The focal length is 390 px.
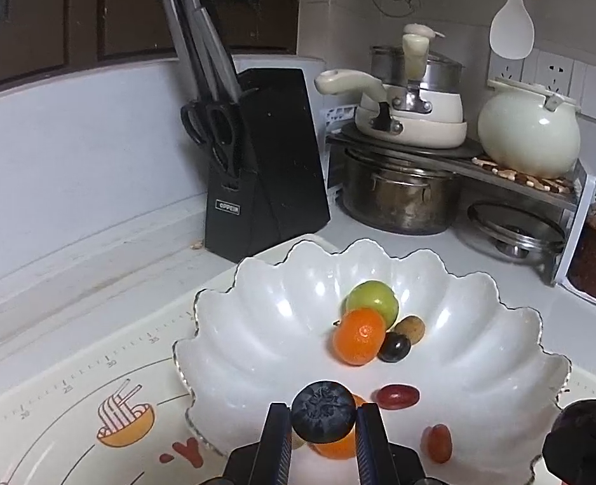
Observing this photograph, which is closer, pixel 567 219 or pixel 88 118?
pixel 88 118

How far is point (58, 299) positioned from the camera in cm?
39.0

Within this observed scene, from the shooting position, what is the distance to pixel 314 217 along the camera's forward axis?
54.7cm

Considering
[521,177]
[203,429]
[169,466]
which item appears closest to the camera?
[203,429]

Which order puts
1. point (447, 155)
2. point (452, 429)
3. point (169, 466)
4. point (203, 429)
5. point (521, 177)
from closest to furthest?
point (203, 429) → point (169, 466) → point (452, 429) → point (521, 177) → point (447, 155)

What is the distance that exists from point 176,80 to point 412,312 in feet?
1.26

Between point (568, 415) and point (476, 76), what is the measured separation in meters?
0.66

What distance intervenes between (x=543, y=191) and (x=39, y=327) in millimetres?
634

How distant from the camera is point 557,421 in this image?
11.1 cm

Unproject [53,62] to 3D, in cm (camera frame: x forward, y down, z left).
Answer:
(36.8, -23.1, 29.2)

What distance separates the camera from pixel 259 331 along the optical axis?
33.0cm

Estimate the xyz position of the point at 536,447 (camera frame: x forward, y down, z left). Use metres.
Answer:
(0.182, 0.119, -0.147)

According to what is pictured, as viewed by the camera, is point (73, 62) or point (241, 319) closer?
point (241, 319)

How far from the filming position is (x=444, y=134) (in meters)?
0.53

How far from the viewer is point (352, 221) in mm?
619

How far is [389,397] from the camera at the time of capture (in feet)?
0.88

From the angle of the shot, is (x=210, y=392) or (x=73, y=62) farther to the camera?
(x=73, y=62)

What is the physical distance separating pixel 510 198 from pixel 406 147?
0.25 metres

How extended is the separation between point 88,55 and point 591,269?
2.360 ft

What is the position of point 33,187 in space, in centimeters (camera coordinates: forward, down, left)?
(34.9, -7.2, 28.2)

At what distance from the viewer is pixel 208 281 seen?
449 mm

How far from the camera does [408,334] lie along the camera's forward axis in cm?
32.7

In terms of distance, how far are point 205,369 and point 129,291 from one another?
221 mm
